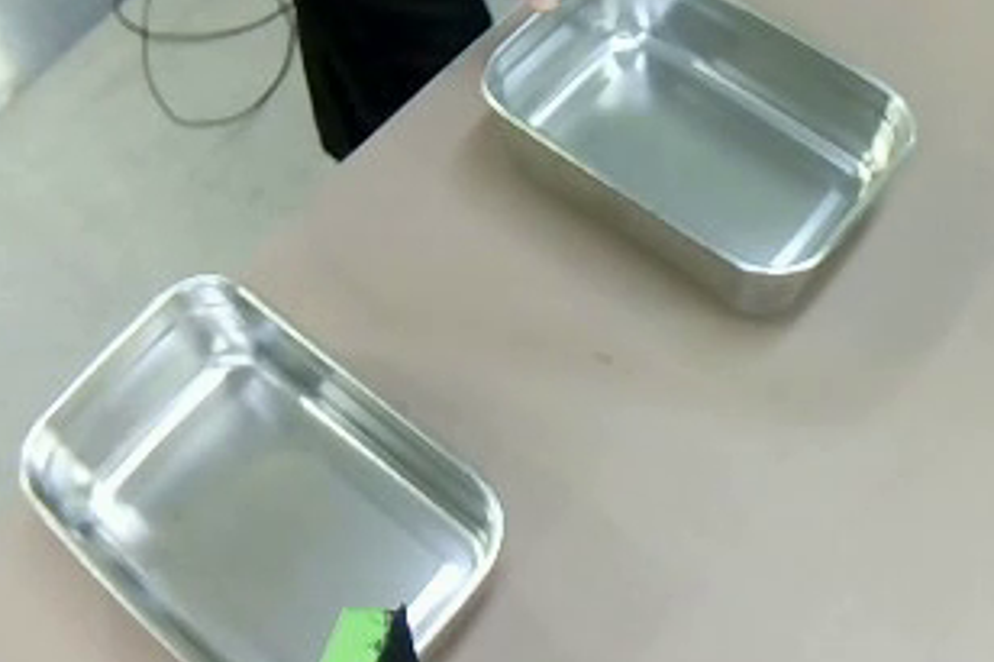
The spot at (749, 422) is 0 mm above the work surface.
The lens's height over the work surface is 472 mm.
